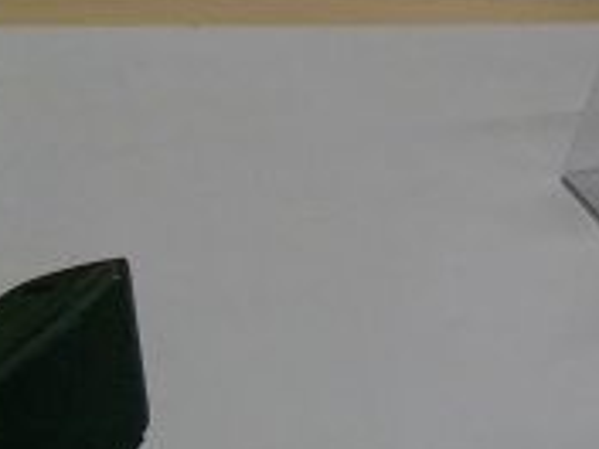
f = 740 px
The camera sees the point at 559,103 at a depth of 38.4 centimeters.
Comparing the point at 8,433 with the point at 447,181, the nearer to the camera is the point at 8,433.
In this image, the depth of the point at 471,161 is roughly 33.4 centimeters.
